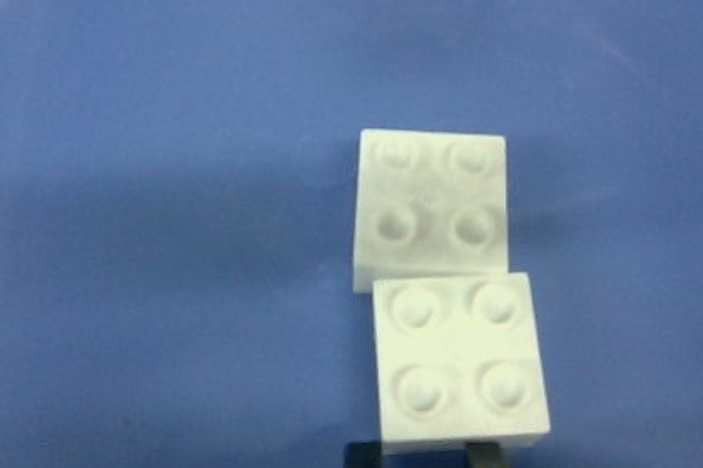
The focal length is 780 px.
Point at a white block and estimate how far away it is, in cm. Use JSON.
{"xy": [431, 210], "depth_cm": 16.3}
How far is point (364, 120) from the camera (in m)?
0.194
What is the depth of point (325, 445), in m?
0.163
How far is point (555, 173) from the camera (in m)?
0.188
